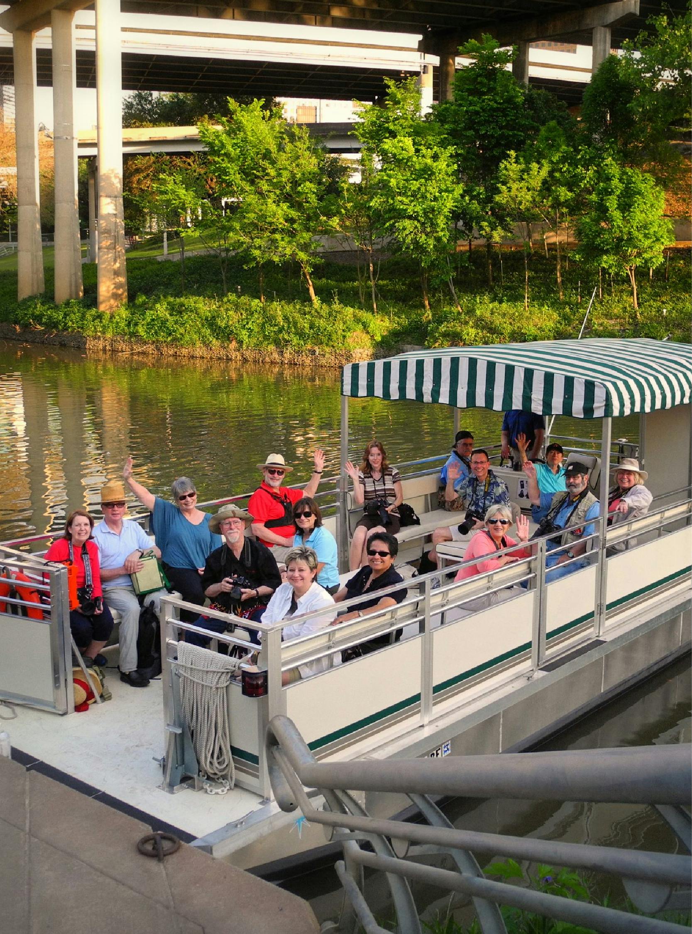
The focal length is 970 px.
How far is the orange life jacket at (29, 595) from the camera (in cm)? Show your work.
Opposite edges: (19, 571), (38, 619)
Actual size ≈ 36.7 cm
Size in pixels = √((38 − 19)² + (619 − 571)²) = 52 px
Distance from the camera = focal length × actual size ÷ size in pixels = 970 × 36.7 ÷ 52 = 684.6 cm
